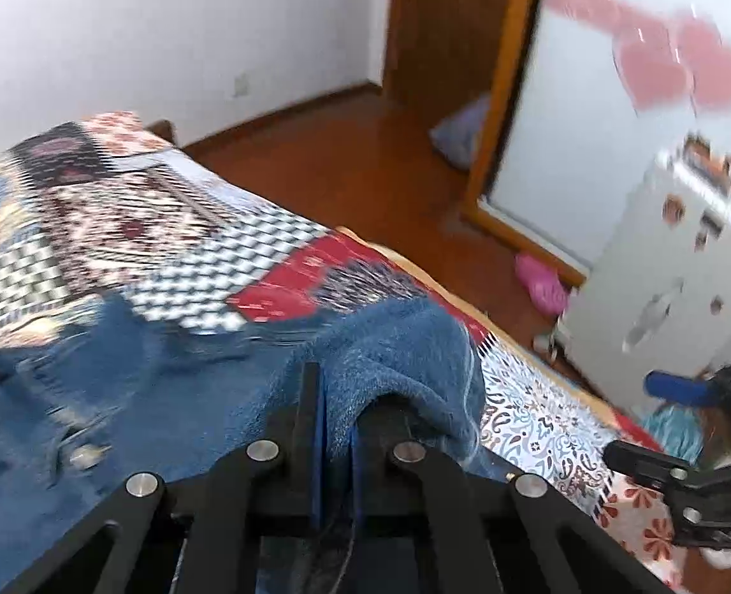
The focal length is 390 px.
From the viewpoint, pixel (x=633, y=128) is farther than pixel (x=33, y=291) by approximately 47 cm.
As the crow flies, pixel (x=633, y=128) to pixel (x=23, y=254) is 125 cm.
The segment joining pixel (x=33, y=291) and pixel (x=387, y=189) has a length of 126 cm.
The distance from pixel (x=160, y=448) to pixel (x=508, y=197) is 121 cm.
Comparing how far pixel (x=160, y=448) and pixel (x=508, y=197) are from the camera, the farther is pixel (x=508, y=197).
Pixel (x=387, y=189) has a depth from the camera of 142 cm.
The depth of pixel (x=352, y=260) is 40 cm.
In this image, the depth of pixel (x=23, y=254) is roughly 32 cm.
